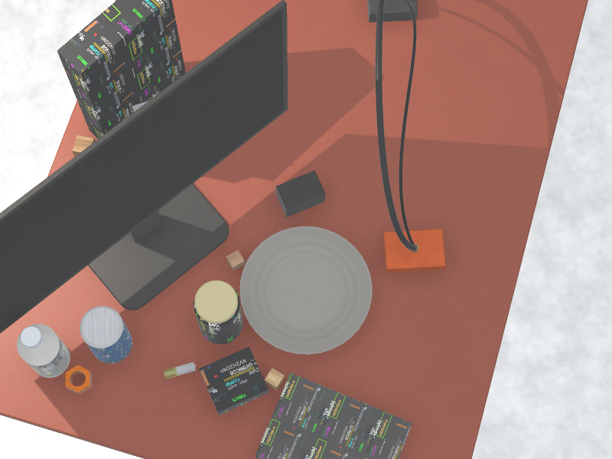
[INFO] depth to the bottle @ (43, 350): 1.86 m
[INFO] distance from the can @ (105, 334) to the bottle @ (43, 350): 0.10 m
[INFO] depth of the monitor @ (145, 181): 1.82 m
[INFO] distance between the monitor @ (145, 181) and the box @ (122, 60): 0.20 m
